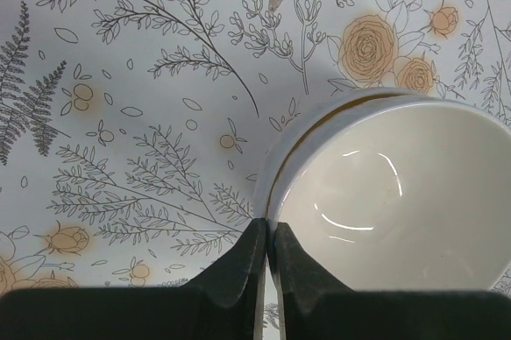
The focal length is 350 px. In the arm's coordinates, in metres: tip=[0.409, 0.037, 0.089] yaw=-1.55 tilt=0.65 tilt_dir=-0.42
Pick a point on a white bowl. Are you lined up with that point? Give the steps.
White bowl: at (404, 192)
Going straight down, the gripper lands at: (236, 185)
Offset right in the picture ≈ 0.086 m
Offset up in the picture ≈ 0.001 m
Picture right, in the arm's axes = (cos(yaw), sin(yaw)) = (cos(-1.55), sin(-1.55)) = (0.021, -1.000)
Picture up, in the arm's axes = (-sin(yaw), cos(yaw)) = (1.000, 0.021)
Move = offset right × picture right + offset up × picture up = 0.086 × (0.021, -1.000) + 0.001 × (1.000, 0.021) = (0.003, -0.086) m
Goal = tip + move = (0.409, 0.037) + (0.003, -0.086) = (0.412, -0.049) m
Length of the move = √(0.003² + (-0.086)²) = 0.086 m
Lined up (within 0.02 m)? 0.086 ≥ 0.02, so no
